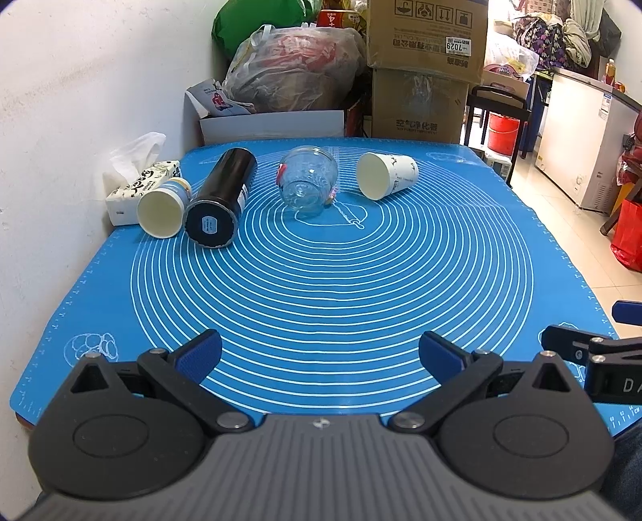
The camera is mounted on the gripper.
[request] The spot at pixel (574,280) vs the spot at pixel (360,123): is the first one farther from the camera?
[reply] Nope.
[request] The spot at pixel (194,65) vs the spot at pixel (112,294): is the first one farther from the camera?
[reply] Yep.
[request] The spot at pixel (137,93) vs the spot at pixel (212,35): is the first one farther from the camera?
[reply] Nope.
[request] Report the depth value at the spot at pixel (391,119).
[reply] Looks like 69.1 cm.
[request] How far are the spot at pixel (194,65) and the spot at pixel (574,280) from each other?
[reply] Approximately 92.1 cm.
